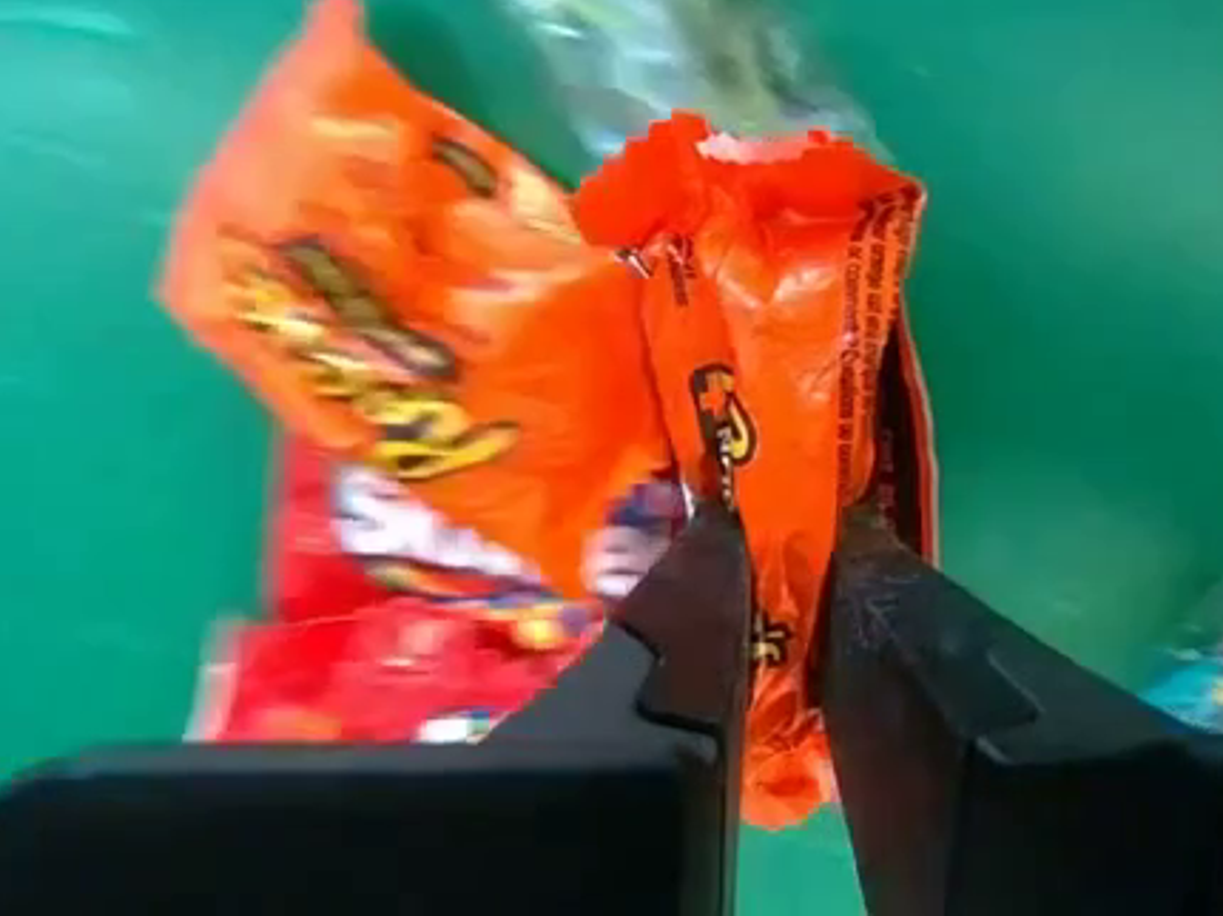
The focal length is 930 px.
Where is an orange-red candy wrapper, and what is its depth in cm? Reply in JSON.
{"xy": [385, 277], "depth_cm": 11.6}
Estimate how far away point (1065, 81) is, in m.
0.115
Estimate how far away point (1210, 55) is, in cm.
11.2
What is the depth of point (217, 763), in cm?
3.5
